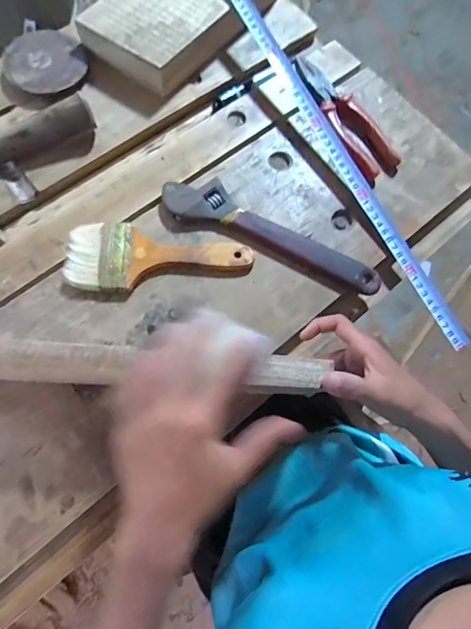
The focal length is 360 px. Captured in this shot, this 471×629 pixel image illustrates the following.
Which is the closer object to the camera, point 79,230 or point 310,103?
point 79,230

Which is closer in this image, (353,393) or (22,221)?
(353,393)

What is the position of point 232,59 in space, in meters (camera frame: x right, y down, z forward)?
(-0.003, -0.321, 0.458)

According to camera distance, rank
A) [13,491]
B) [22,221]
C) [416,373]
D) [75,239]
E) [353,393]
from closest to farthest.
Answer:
[353,393] → [13,491] → [75,239] → [22,221] → [416,373]

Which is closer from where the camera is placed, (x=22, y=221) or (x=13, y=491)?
(x=13, y=491)

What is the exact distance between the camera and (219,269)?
374mm

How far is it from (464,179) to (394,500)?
37.7 centimetres

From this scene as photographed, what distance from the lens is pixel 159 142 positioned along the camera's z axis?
0.43 metres

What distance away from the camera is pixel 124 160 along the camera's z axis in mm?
433

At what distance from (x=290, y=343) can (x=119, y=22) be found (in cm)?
41.0

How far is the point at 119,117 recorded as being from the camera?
1.381 feet

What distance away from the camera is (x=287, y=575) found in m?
0.24

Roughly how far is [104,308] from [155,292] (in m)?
0.05

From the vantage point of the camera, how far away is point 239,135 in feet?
1.41

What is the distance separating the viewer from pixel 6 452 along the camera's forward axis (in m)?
0.32

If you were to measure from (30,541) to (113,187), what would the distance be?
350mm

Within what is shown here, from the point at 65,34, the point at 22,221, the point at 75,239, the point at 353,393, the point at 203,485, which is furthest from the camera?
the point at 65,34

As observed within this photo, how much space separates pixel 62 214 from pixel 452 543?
0.43m

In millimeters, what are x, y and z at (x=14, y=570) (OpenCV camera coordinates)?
(-182, 210, 298)

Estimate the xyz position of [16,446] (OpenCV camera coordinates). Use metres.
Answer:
(-0.193, 0.116, 0.319)

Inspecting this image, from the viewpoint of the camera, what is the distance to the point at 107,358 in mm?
267

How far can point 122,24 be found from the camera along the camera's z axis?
1.354ft

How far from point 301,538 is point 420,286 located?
27.8 cm
